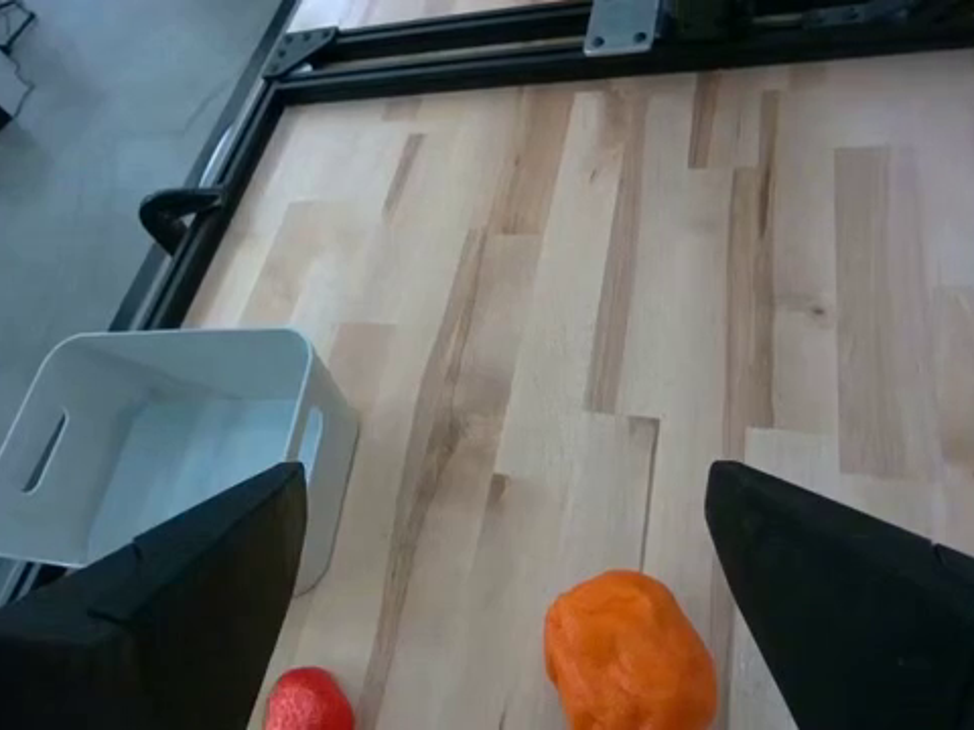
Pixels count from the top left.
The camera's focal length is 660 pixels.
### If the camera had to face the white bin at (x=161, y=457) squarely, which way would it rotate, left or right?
left

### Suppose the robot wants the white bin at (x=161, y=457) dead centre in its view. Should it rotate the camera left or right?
left

